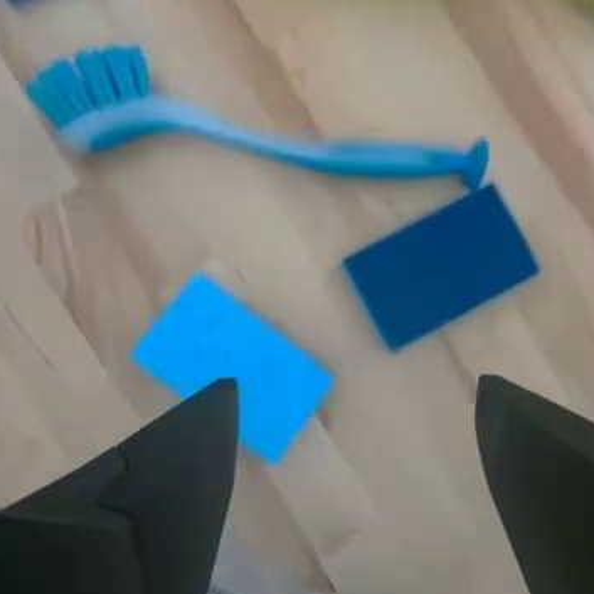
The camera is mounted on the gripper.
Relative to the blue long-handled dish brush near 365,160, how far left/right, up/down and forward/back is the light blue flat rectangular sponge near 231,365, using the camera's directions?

left 7.7cm, down 11.8cm, forward 0.1cm

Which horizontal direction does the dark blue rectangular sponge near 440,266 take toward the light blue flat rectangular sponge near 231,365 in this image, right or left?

left

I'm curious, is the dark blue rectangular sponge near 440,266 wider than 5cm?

yes

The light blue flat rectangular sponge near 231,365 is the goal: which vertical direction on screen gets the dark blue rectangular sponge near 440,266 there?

down

